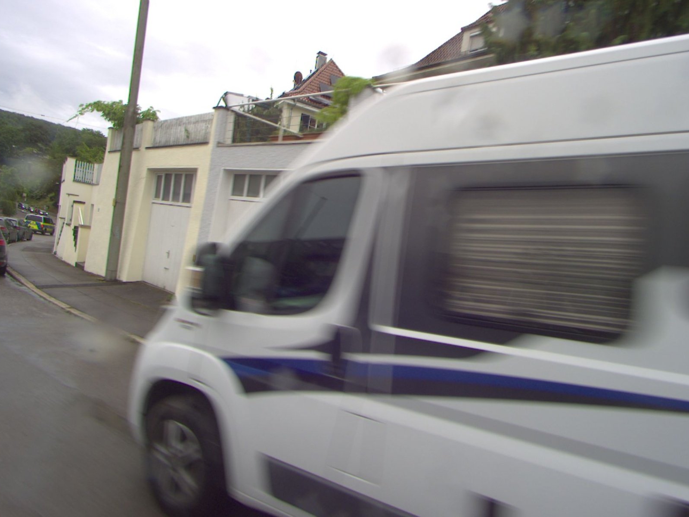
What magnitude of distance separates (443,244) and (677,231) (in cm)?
74

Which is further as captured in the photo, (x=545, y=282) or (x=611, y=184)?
(x=545, y=282)

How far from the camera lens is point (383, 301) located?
5.77 feet

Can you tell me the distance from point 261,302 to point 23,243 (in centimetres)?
3075

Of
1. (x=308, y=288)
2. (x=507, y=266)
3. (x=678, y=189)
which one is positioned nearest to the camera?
(x=678, y=189)

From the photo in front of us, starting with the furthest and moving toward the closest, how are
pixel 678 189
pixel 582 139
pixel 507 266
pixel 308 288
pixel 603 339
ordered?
pixel 308 288 > pixel 507 266 > pixel 582 139 > pixel 603 339 > pixel 678 189

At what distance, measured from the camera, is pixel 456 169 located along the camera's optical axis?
5.62 feet

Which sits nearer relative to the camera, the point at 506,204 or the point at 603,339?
the point at 603,339

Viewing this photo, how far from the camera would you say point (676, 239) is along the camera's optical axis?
120 cm

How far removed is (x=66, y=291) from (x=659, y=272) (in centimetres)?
1176

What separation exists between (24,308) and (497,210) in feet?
30.3

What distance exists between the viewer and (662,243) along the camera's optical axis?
1.23m

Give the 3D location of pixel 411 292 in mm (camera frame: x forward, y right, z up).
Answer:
(1702, 268, -132)

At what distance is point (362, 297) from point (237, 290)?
82 cm

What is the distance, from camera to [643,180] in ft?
4.29

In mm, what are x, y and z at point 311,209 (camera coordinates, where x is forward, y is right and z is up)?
(2566, -195, 284)

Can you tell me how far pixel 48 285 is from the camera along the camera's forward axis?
10.7m

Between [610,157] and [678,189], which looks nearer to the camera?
[678,189]

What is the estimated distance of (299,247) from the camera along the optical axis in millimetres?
2904

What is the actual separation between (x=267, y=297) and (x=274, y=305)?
0.06 meters

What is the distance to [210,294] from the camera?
2.24 m

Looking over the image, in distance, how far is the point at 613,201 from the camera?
1.41 metres

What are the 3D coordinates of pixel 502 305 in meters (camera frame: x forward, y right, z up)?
(1.61, 0.60, -0.17)
